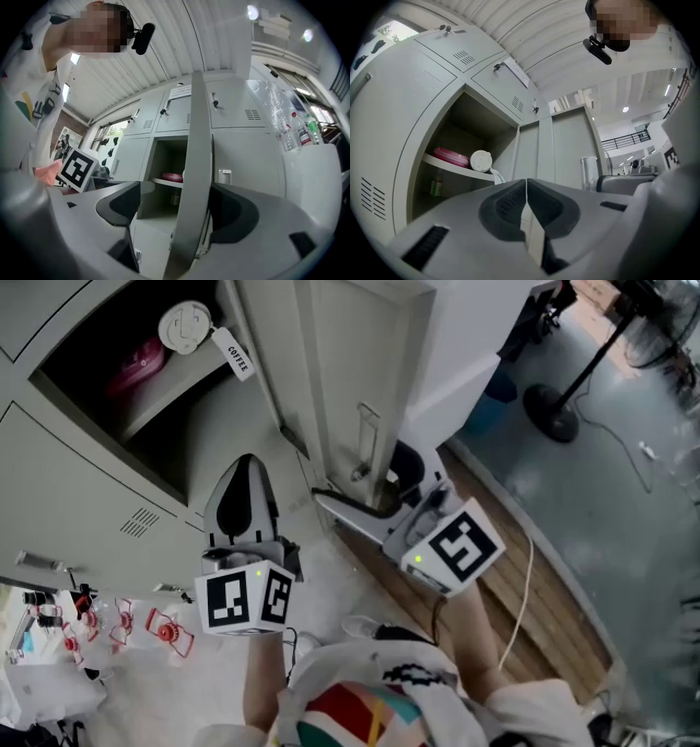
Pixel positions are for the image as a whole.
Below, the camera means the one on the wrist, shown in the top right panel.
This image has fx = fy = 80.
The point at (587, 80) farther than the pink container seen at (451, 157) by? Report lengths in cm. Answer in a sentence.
It's 93.2 centimetres deeper.
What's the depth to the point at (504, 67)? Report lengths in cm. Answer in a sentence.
Its depth is about 33.8 centimetres.
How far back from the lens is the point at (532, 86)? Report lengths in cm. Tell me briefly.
55.6 centimetres, roughly.
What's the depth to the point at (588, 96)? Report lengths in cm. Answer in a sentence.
That's 394.5 centimetres.
